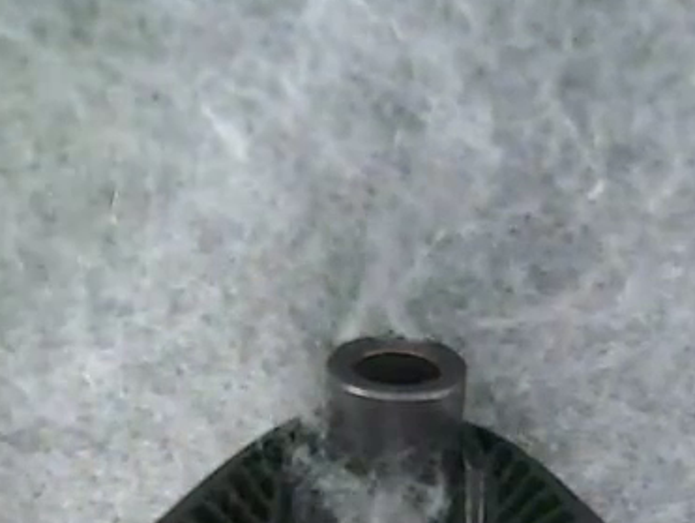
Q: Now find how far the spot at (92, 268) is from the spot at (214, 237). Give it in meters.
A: Approx. 0.018 meters
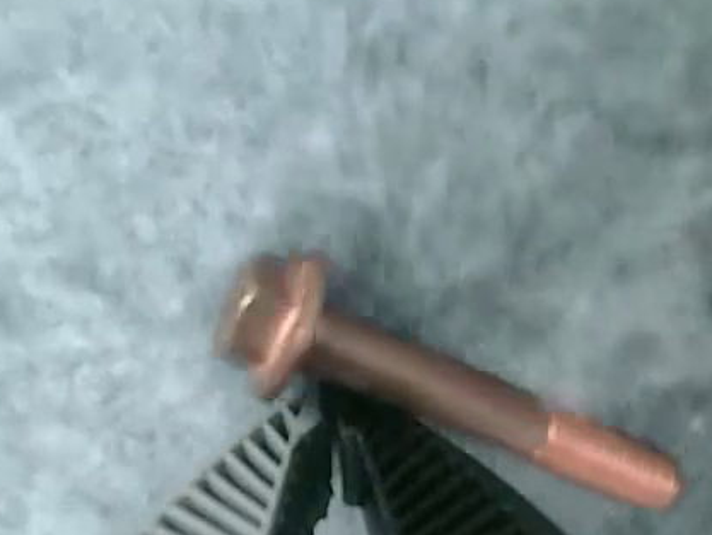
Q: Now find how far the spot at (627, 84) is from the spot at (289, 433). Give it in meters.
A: Approx. 0.063 meters
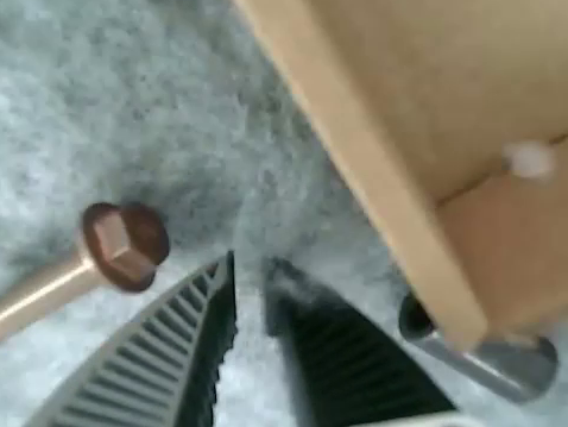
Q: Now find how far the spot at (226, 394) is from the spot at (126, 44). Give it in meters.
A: Approx. 0.088 meters
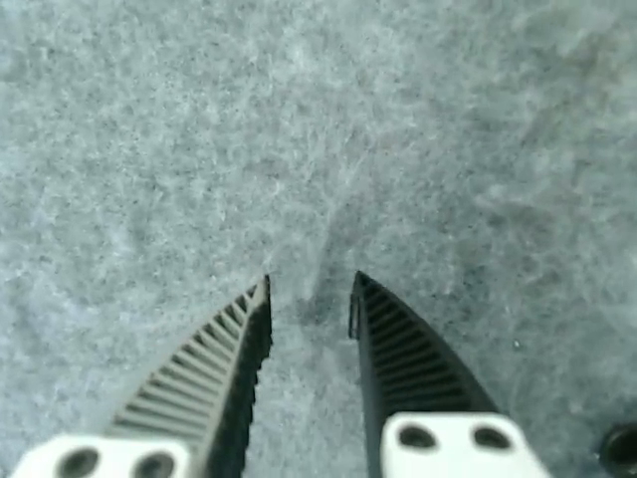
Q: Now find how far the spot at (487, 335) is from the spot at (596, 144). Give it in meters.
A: Approx. 0.063 meters
